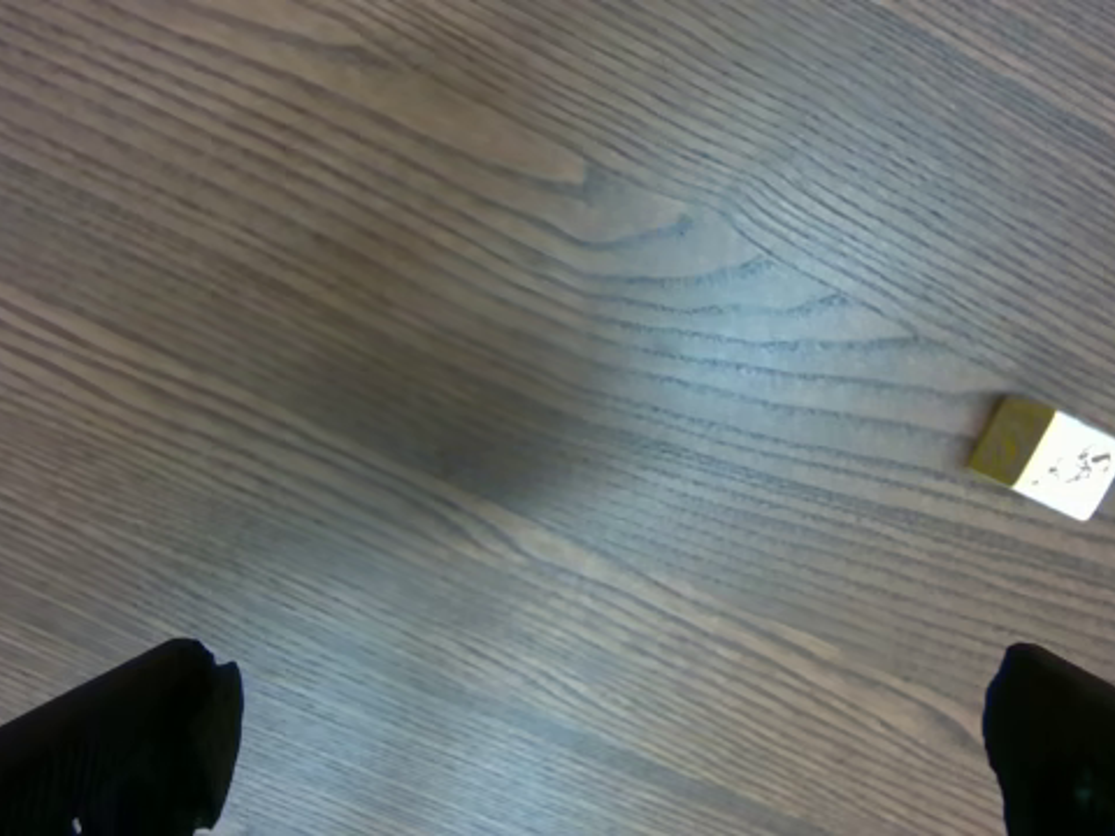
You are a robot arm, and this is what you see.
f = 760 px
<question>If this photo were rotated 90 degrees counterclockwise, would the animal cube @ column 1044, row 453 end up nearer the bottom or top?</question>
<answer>top</answer>
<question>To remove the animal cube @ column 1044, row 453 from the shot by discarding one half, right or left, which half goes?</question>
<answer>right</answer>
